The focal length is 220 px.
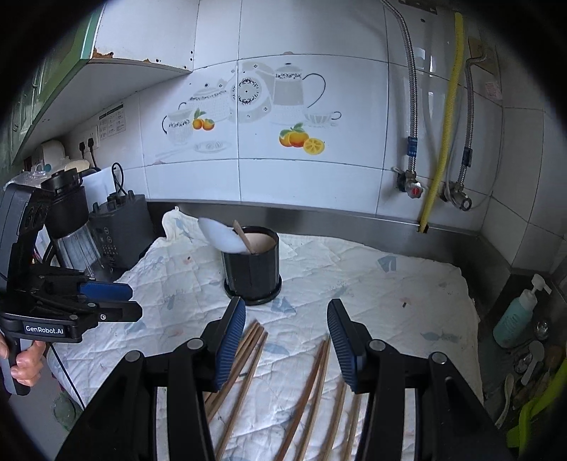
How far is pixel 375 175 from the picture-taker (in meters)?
0.439

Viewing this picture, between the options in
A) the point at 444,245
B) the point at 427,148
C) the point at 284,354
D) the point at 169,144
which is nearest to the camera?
the point at 284,354

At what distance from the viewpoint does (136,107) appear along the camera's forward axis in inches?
17.47

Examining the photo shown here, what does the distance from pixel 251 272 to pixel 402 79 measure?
50.6cm

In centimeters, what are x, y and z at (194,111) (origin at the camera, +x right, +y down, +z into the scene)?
(-22.8, -33.5, 43.8)

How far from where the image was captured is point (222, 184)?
52.9cm

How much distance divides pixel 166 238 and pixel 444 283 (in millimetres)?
735

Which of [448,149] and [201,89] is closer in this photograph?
[448,149]

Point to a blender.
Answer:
(67, 227)

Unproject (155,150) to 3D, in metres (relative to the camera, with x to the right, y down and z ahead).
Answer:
(-0.377, -0.276, 0.510)

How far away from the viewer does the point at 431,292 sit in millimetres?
388

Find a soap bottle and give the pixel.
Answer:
[517, 312]

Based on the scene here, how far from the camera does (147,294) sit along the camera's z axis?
1.272 feet

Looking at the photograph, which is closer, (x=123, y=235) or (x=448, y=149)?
(x=448, y=149)

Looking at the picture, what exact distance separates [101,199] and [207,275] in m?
0.428

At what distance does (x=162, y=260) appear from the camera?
495mm

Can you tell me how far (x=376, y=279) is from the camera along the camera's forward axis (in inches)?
17.55

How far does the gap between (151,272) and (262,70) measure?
1.757ft

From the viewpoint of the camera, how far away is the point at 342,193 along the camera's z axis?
47.8 centimetres
